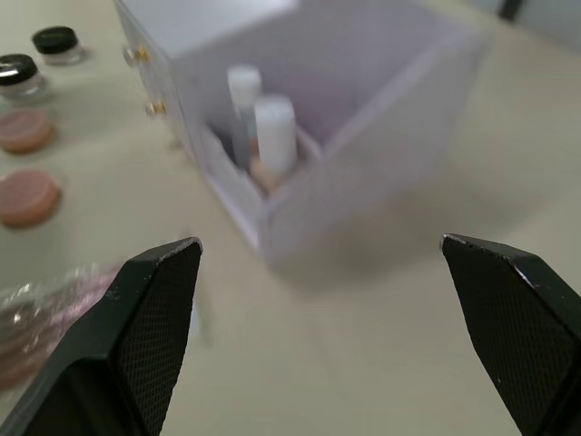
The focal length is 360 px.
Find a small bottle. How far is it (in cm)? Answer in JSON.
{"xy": [21, 77], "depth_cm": 41.3}
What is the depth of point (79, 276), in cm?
27.1
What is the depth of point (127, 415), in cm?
6.0
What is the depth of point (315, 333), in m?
0.243
